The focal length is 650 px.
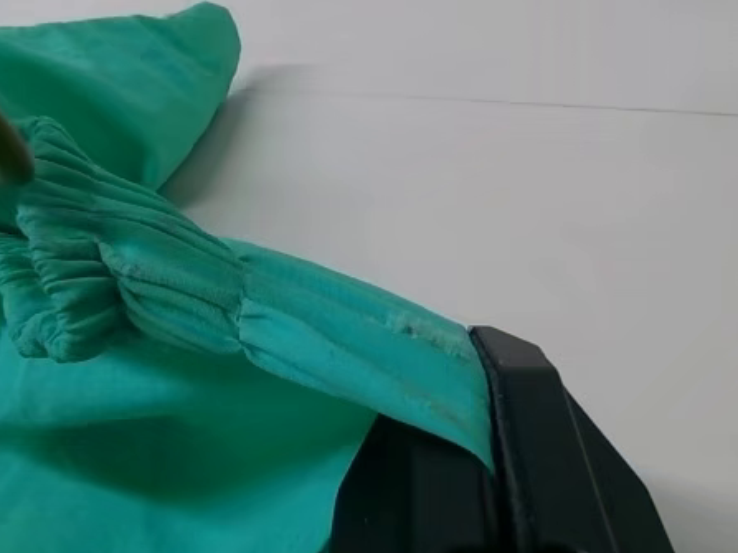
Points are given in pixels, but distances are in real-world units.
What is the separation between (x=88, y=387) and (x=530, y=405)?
8.9 cm

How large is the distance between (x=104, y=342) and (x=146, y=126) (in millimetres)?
196

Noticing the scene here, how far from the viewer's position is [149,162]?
0.265 meters

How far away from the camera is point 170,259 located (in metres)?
0.084

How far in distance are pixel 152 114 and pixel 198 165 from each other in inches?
1.81

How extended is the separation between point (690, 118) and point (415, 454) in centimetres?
23.2

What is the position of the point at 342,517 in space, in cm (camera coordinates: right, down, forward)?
(-0.2, 2.3, 6.1)

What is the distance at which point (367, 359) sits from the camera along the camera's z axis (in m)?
0.073

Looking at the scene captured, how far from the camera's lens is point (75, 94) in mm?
247

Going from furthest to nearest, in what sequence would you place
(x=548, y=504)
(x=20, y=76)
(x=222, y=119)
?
(x=222, y=119) → (x=20, y=76) → (x=548, y=504)

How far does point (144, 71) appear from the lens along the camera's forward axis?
279mm

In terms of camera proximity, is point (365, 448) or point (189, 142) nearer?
point (365, 448)

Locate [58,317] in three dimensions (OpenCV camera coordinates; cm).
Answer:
(-4.1, 0.6, 8.7)

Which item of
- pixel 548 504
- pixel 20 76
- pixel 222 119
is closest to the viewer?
pixel 548 504

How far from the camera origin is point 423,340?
2.98 inches

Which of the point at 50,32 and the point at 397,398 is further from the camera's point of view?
the point at 50,32

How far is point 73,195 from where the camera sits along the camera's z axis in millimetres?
92

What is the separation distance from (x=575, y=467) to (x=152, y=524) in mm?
99

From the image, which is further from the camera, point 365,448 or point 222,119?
point 222,119

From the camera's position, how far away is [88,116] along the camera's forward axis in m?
0.251

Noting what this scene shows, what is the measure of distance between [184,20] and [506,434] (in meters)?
0.286

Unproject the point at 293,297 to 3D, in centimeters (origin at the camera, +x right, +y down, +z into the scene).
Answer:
(-0.9, 0.3, 8.0)

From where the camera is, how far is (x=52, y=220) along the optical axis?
0.088 m
